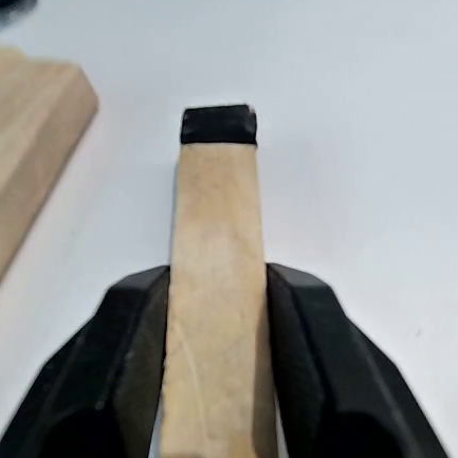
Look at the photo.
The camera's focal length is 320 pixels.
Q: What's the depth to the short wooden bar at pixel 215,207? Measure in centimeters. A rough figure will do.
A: 10 cm
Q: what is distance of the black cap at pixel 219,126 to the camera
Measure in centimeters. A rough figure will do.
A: 12 cm
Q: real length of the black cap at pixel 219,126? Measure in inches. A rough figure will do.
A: 1 in
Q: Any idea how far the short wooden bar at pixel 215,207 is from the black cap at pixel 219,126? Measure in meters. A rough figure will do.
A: 0.04 m
